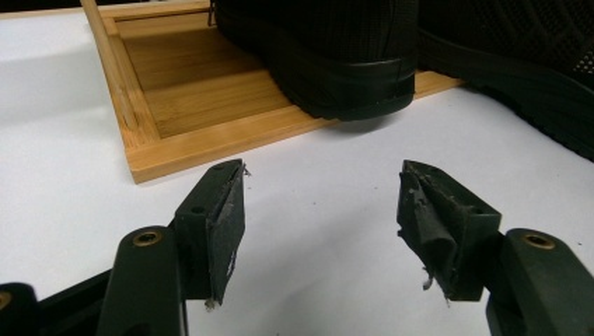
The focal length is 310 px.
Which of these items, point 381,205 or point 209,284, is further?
point 381,205

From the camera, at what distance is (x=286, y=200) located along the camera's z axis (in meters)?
0.171

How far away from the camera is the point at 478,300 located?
7.3cm

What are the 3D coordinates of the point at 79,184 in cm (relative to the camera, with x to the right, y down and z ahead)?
(-11.8, 0.9, 16.4)

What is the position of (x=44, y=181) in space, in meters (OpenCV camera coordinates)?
(-0.137, 0.007, 0.163)

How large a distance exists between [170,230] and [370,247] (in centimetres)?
11.2

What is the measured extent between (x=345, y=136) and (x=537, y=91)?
0.156m

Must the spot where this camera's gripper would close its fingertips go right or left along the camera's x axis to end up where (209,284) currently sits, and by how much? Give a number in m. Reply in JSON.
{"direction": "left", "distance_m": 0.031}

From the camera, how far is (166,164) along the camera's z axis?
171mm

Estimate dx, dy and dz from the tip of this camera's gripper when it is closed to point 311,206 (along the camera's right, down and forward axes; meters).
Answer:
(-0.001, 0.014, 0.056)

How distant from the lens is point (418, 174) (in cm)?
9.1

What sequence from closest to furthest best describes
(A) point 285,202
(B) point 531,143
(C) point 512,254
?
(C) point 512,254 < (A) point 285,202 < (B) point 531,143

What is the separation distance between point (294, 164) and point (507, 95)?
0.205 metres

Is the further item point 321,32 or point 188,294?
point 321,32

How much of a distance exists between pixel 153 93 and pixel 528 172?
26.9cm

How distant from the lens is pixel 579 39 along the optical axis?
0.667 ft

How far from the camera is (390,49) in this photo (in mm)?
178

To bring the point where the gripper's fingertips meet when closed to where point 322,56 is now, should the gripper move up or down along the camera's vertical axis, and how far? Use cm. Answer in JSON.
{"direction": "up", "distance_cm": 7.6}

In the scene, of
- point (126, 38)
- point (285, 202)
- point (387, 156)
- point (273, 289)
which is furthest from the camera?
point (126, 38)

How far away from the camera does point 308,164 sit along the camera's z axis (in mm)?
192

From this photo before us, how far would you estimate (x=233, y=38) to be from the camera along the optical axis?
0.917ft

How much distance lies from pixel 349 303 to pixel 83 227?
132mm

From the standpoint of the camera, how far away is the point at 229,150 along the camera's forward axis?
0.187 meters

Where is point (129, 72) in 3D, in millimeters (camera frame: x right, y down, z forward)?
(-126, -73, 228)

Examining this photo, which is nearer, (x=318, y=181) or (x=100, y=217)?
(x=100, y=217)

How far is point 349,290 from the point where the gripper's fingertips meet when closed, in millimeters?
57

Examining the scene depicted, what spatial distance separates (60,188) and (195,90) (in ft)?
0.353
